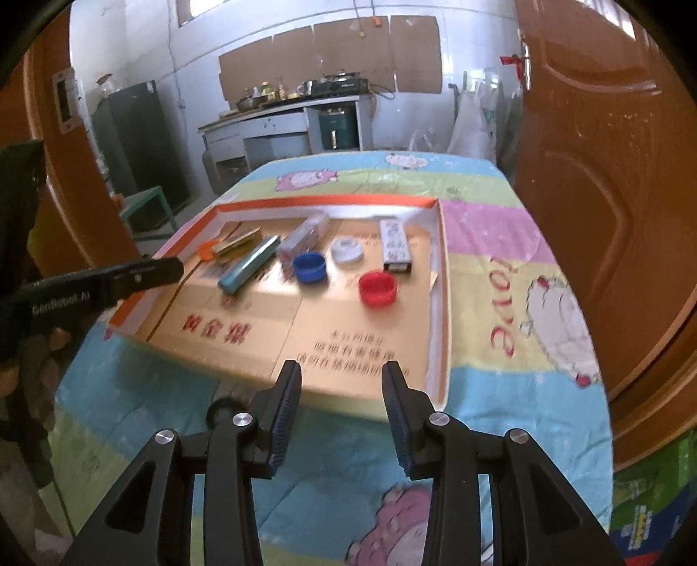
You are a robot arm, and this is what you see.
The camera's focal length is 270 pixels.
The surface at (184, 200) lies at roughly 94 in from the camera.
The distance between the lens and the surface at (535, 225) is 11 in.
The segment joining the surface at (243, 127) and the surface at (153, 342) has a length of 71 in.
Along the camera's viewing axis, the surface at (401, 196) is 11 in out.
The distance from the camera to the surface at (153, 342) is 8 in.
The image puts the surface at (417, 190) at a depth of 14 in.
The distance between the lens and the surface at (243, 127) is 58 in.
